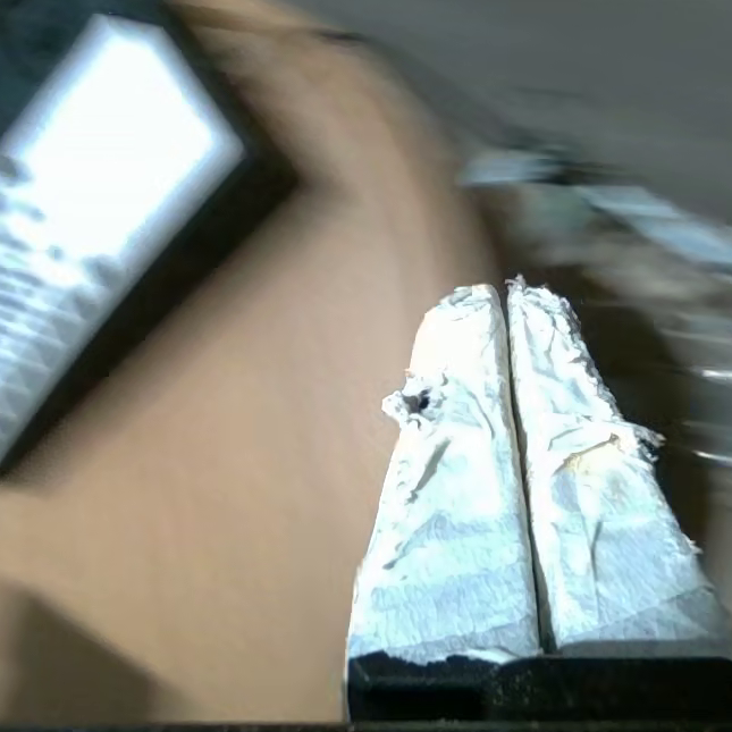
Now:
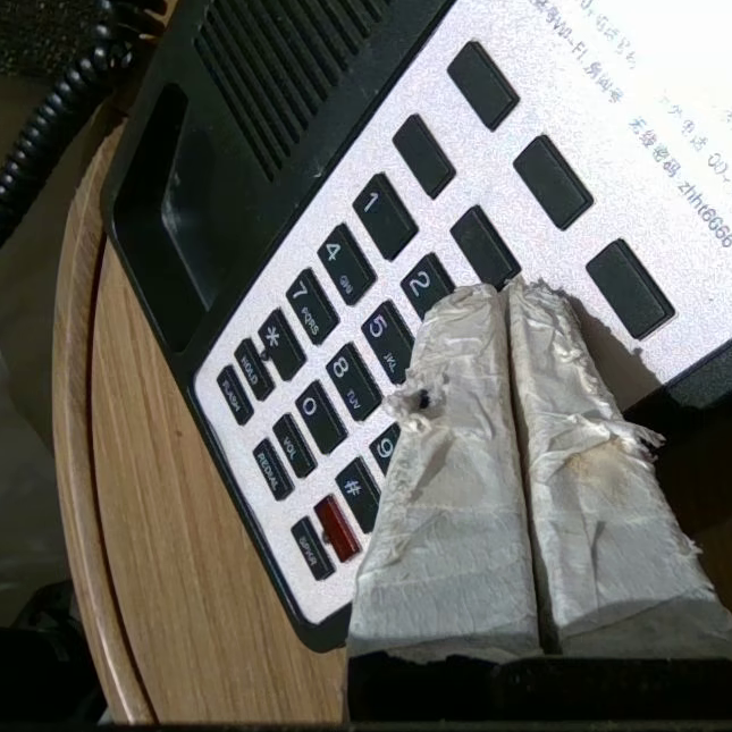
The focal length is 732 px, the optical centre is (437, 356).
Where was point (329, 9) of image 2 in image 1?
out of view
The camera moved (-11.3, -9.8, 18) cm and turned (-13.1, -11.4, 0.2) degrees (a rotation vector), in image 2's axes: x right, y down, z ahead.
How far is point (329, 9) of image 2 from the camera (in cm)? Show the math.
Match in image 1: out of view, so can't triangulate
Depth by eye ≈ 14.3 cm
